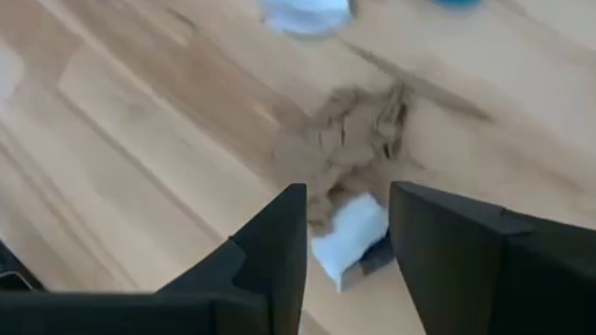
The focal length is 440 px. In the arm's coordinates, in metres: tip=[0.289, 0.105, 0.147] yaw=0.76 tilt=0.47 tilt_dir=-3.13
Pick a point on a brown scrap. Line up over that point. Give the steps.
Brown scrap: at (352, 134)
Going straight down, the gripper lands at: (418, 143)
Gap right in the image ≈ -0.031 m
Gap up in the image ≈ 0.006 m
Image right, in the arm's axes = (cos(yaw), sin(yaw)) = (cos(0.76), sin(0.76)) = (0.725, 0.689)
Image up, in the arm's axes = (-sin(yaw), cos(yaw)) = (-0.689, 0.725)
Move = gap right · image right + gap up · image up = -0.031 · (0.725, 0.689) + 0.006 · (-0.689, 0.725) = (-0.027, -0.017) m
Target = tip + move = (0.289, 0.105) + (-0.027, -0.017) = (0.262, 0.088) m
Length of the move = √((-0.027)² + (-0.017)²) = 0.032 m
Lined up already (within 0.02 m)? 0.032 ≥ 0.02, so no
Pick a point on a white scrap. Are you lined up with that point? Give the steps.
White scrap: at (348, 242)
Going straight down, the gripper lands at: (418, 143)
Gap right in the image ≈ -0.038 m
Gap up in the image ≈ -0.059 m
Image right, in the arm's axes = (cos(yaw), sin(yaw)) = (cos(0.76), sin(0.76)) = (0.725, 0.689)
Image up, in the arm's axes = (-sin(yaw), cos(yaw)) = (-0.689, 0.725)
Move = gap right · image right + gap up · image up = -0.038 · (0.725, 0.689) + (-0.059) · (-0.689, 0.725) = (0.013, -0.069) m
Target = tip + move = (0.289, 0.105) + (0.013, -0.069) = (0.302, 0.036) m
Length of the move = √(0.013² + (-0.069)²) = 0.070 m
Lined up (within 0.02 m)? 0.070 ≥ 0.02, so no
